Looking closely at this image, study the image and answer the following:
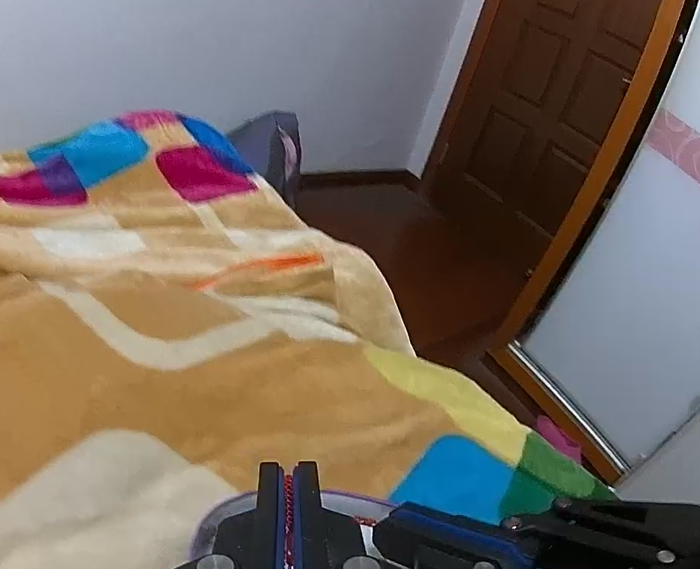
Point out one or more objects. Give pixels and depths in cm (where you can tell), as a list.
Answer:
- wooden door (561, 42): 148.3 cm
- red cord (288, 500)

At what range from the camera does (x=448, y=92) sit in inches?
76.24

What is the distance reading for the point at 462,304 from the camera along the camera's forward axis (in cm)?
153.4

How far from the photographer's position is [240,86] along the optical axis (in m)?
1.380

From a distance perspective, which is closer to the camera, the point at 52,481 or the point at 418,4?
the point at 52,481

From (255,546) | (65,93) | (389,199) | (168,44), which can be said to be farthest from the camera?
(389,199)

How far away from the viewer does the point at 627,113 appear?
853 millimetres

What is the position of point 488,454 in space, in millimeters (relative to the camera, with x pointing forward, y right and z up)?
(269, 90, -103)

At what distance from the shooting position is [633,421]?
3.279ft

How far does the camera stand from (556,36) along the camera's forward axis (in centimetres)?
148.7

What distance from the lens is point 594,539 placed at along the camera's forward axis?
129mm

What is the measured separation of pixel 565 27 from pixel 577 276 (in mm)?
1075

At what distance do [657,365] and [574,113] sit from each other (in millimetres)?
1027

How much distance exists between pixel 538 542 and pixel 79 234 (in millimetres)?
498

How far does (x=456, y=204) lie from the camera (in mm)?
2049

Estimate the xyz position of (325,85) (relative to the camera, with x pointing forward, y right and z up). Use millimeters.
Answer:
(1603, -71, 742)

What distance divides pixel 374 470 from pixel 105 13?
127.1cm

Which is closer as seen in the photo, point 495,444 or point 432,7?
point 495,444
